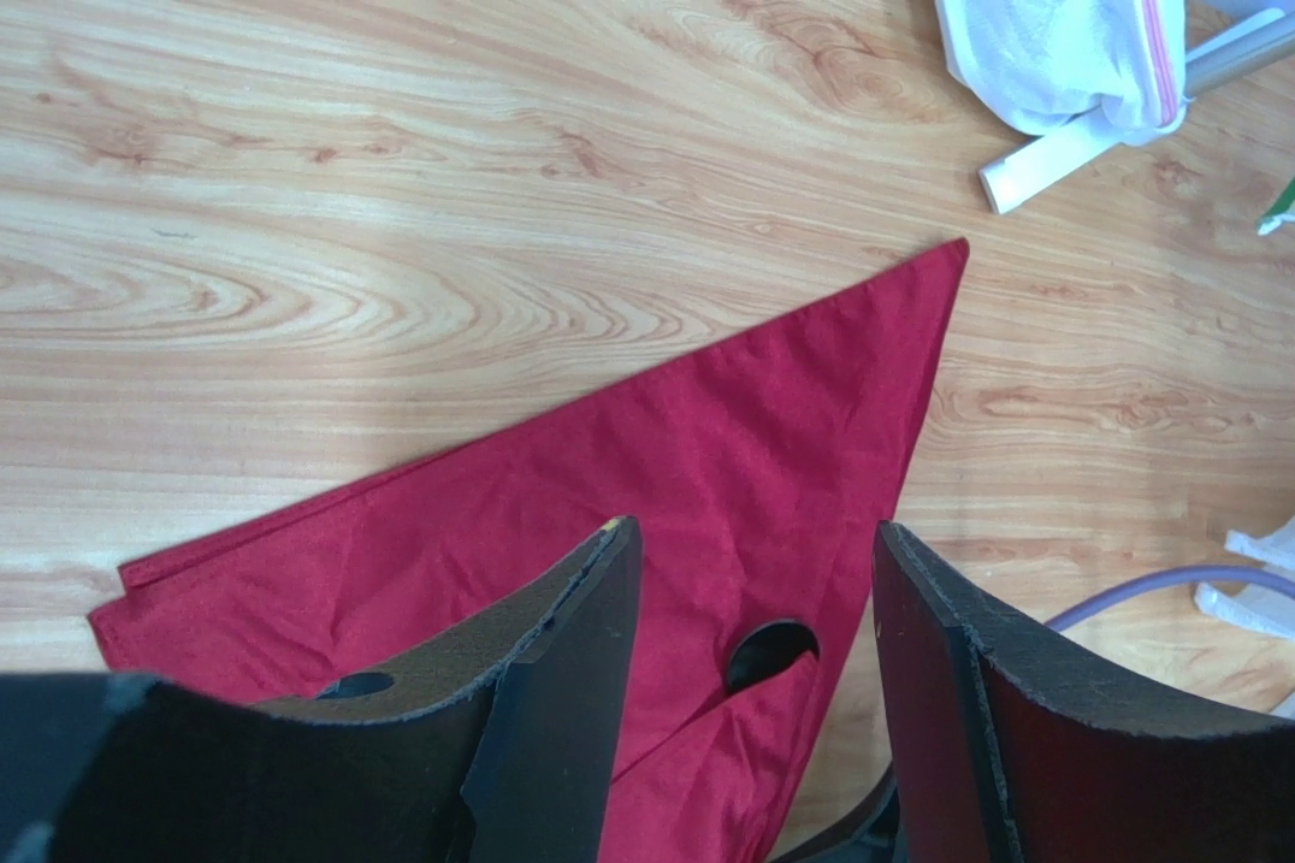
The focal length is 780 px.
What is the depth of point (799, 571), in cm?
43.1
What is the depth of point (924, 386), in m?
0.474
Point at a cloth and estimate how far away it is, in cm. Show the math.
Location: (1056, 58)
Edges: (948, 67), (1184, 67)
Span in the image = 1184 - 948 = 236 px
True span ≈ 13.3 cm
Distance = focal length · true span / span in the image = 780 · 13.3 / 236 = 44.0 cm
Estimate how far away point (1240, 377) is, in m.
0.626
